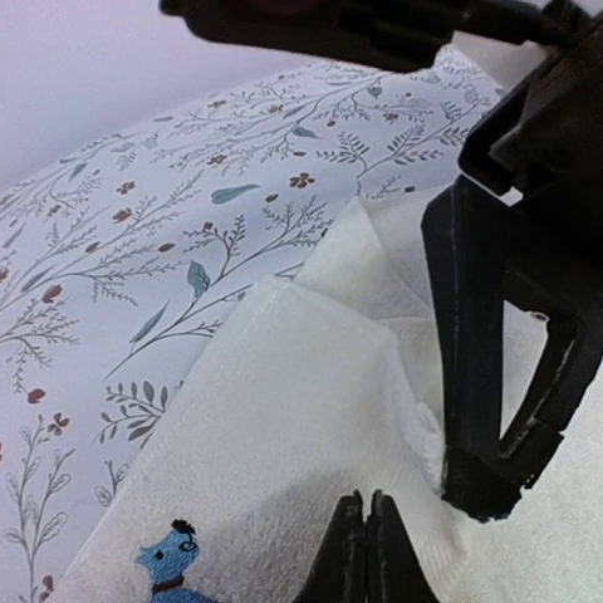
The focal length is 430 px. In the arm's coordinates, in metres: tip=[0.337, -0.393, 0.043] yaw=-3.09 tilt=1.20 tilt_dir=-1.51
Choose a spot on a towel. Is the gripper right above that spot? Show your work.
Towel: pixel (309, 402)
Spot straight below the gripper: (372, 539)
Offset right in the picture ≈ -0.021 m
Offset up in the picture ≈ 0.045 m
Picture right, in the arm's axes = (cos(yaw), sin(yaw)) = (cos(-3.09), sin(-3.09)) = (-0.999, -0.052)
Picture up, in the arm's axes = (-sin(yaw), cos(yaw)) = (0.052, -0.999)
Move = offset right × picture right + offset up × picture up = -0.021 × (-0.999, -0.052) + 0.045 × (0.052, -0.999) = (0.023, -0.044) m
Target = tip + move = (0.337, -0.393) + (0.023, -0.044) = (0.360, -0.437) m
Distance to move = √(0.023² + (-0.044)²) = 0.050 m
Lined up (within 0.02 m)? 0.050 ≥ 0.02, so no
